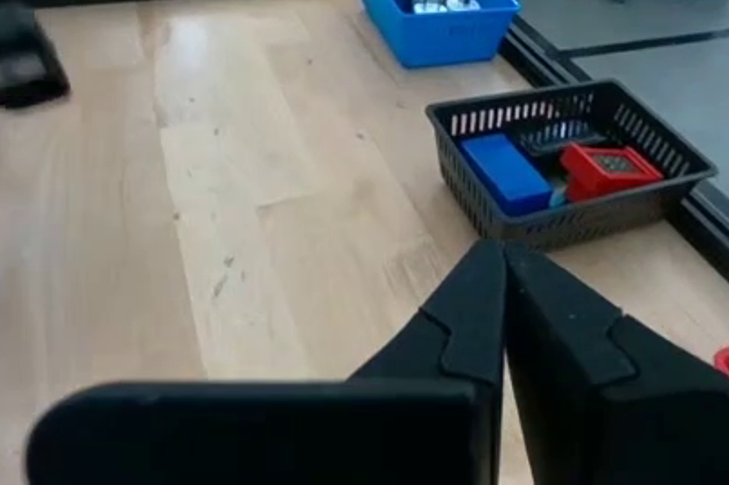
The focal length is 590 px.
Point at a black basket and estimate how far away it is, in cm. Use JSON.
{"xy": [581, 111], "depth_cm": 43.2}
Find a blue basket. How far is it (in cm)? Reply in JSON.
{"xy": [445, 38], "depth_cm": 50.4}
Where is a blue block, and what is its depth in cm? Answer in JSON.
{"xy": [521, 189], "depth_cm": 36.1}
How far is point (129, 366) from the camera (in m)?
0.278
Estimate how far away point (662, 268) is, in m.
0.369
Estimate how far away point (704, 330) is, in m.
0.336
